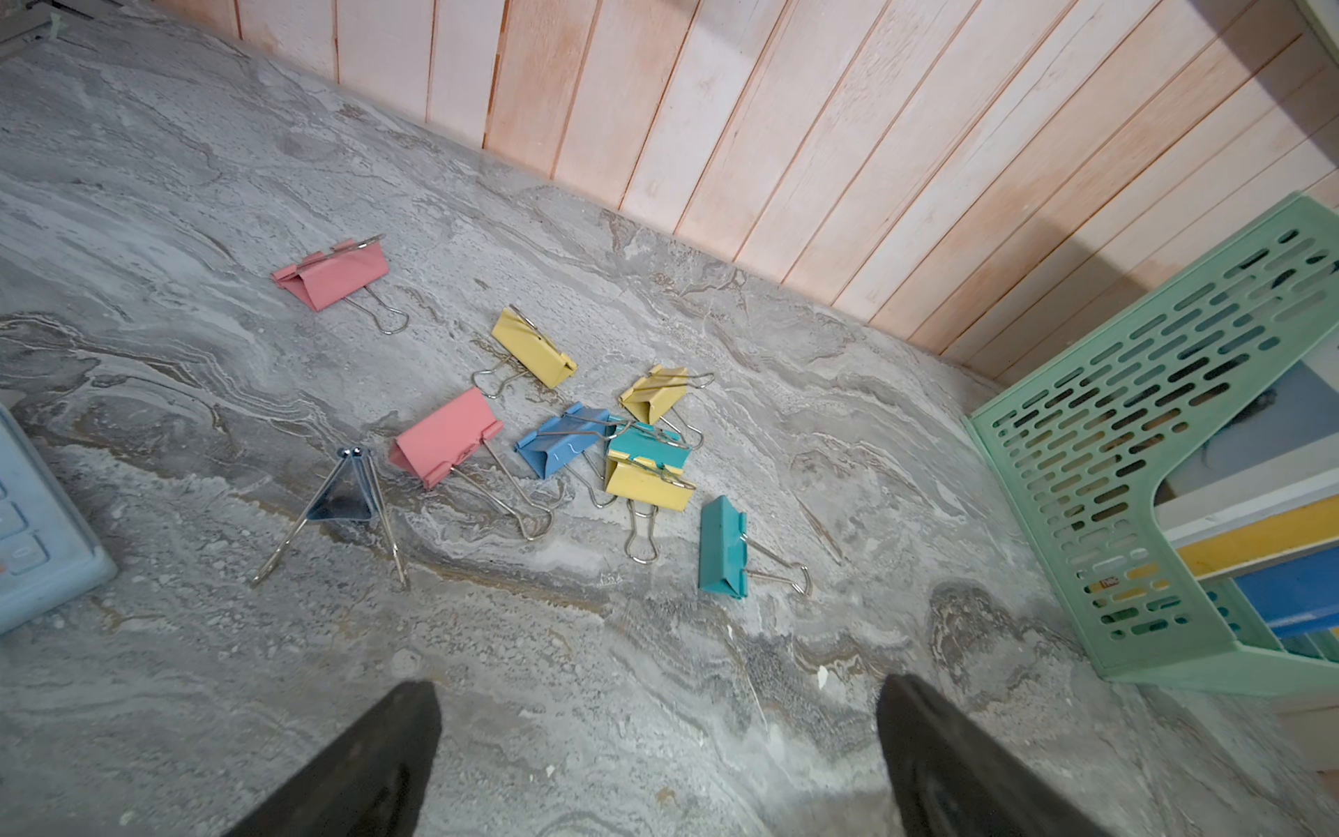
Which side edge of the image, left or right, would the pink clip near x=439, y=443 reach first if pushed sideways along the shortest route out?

Left.

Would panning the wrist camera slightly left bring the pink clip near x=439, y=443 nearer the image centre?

Yes.

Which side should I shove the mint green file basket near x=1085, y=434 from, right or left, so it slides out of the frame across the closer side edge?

Left.

